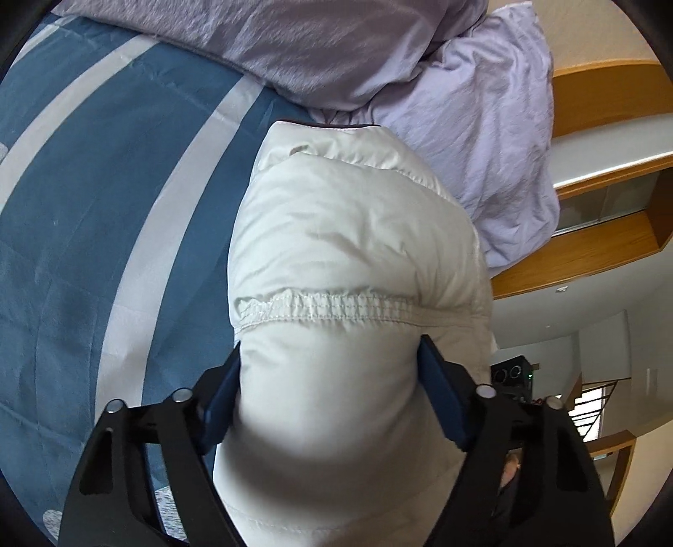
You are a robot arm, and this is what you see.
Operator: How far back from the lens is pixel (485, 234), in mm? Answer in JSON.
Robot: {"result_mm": 477}
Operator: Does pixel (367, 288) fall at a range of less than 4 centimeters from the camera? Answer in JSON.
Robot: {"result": false}
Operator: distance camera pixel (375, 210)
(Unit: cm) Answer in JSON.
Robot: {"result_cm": 11.4}
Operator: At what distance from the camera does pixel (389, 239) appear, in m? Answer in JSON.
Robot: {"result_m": 0.110}
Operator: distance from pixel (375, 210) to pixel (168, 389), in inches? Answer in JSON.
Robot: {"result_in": 5.7}
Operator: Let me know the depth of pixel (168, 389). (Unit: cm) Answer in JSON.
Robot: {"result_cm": 11.2}
